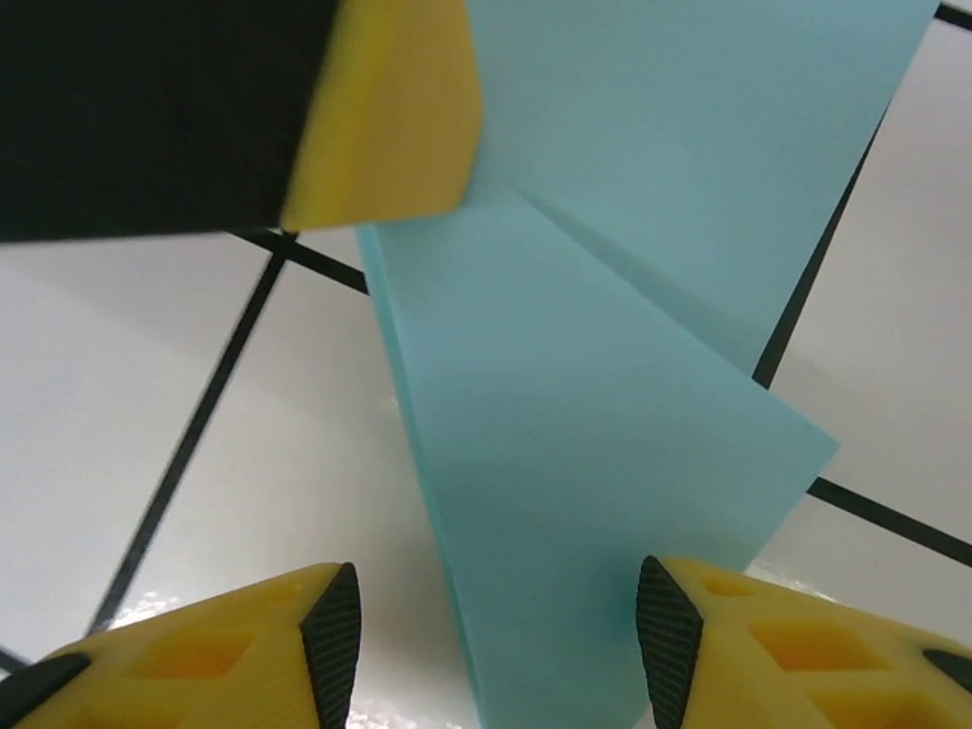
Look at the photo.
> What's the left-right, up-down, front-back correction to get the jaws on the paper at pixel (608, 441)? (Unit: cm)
right: 2.1 / up: 0.9 / forward: 2.9
